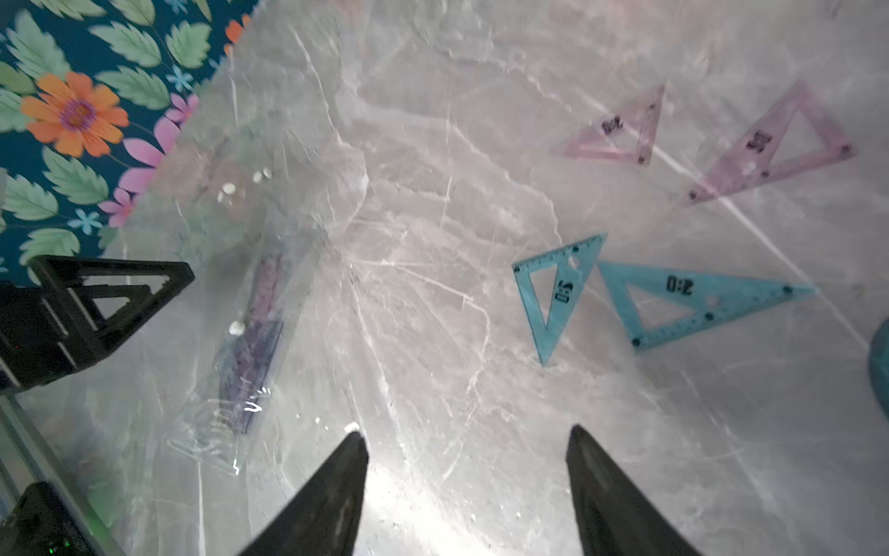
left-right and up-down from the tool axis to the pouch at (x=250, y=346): left by 21.5 cm, then down by 12.0 cm
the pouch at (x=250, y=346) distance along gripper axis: 18.8 cm
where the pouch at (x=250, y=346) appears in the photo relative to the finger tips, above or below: above
